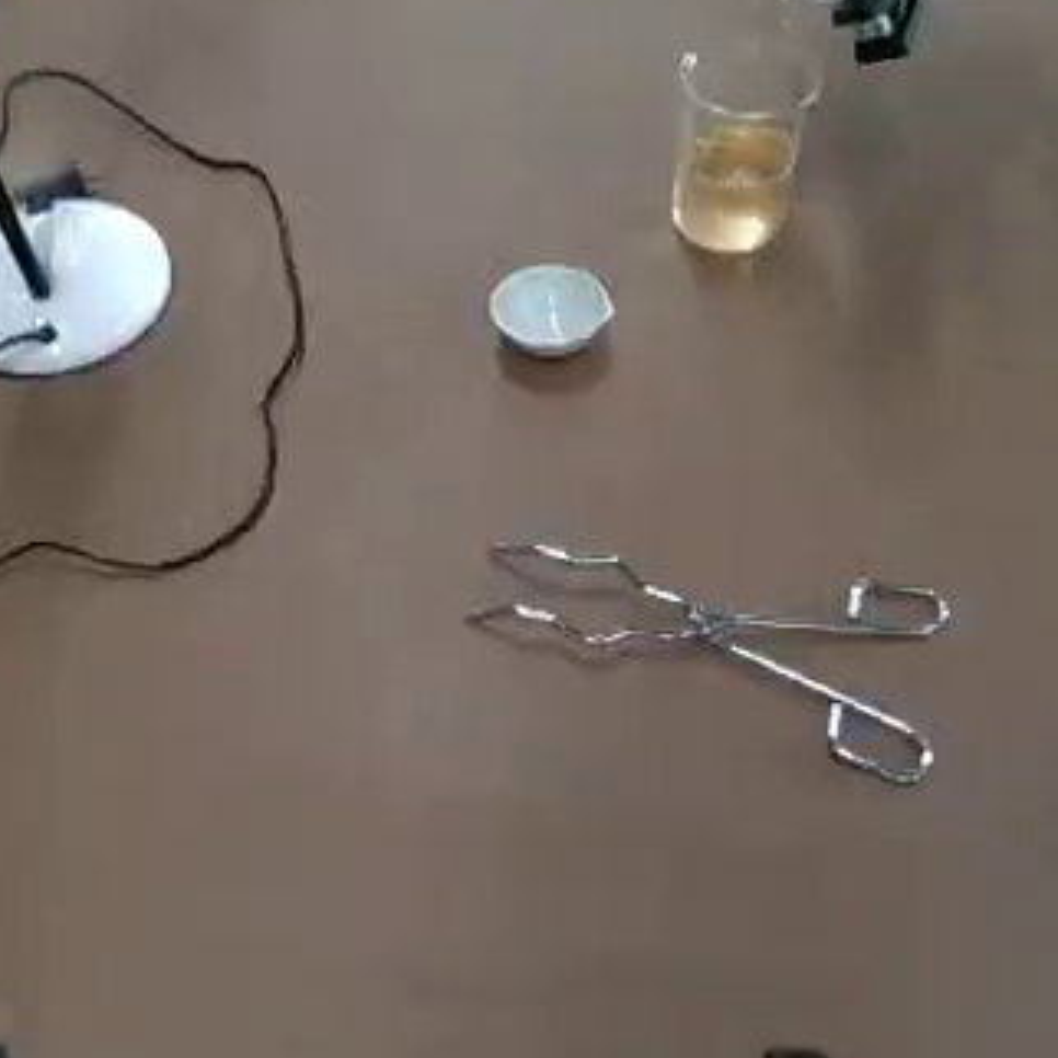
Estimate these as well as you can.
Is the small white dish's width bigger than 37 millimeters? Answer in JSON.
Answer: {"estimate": true}
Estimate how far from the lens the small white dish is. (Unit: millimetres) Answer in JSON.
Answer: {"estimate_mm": 719}
